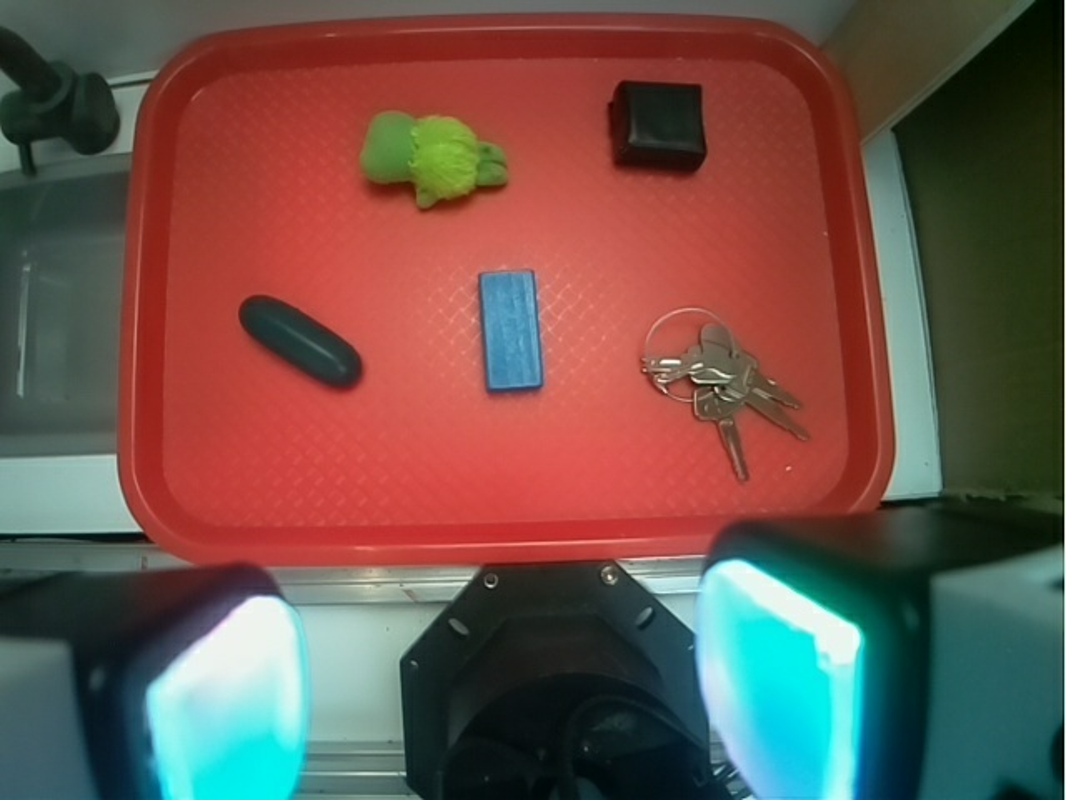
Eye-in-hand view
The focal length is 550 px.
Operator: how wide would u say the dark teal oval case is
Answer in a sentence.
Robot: It's about 1.0 in across.
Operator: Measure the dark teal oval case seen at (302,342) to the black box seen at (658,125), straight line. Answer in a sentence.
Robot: It's about 8.6 in.
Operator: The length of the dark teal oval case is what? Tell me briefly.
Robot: 2.9 in or so.
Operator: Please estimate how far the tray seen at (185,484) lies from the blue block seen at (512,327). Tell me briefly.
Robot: Roughly 7.7 in.
